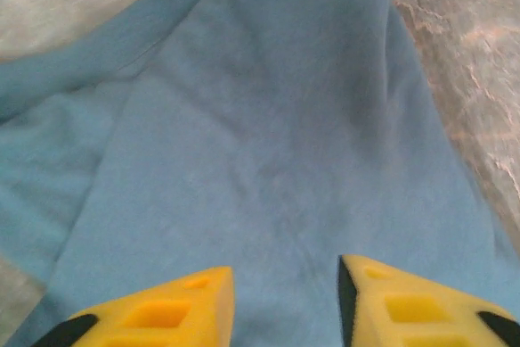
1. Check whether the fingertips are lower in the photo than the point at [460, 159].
yes
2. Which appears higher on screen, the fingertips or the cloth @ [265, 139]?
the cloth @ [265, 139]
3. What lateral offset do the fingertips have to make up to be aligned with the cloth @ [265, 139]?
left: 0.4 inches
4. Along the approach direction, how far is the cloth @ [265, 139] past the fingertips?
3.1 inches
